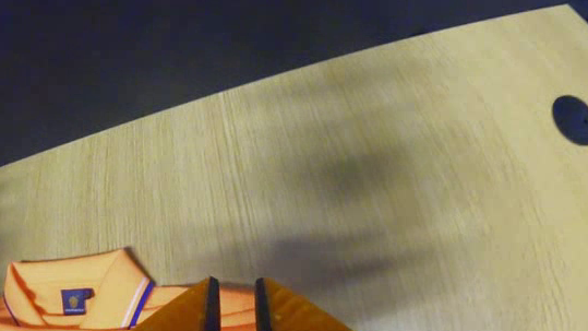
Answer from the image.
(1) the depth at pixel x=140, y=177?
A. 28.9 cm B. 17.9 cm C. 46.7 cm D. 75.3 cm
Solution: A
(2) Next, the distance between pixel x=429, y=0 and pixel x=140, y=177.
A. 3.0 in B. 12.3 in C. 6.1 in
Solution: B
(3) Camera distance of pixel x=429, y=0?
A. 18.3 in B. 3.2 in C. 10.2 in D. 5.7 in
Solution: C
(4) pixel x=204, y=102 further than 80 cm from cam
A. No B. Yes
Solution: A
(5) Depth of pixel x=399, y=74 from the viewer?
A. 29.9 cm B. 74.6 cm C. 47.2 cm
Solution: A
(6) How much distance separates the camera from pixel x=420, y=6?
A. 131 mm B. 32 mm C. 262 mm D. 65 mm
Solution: C
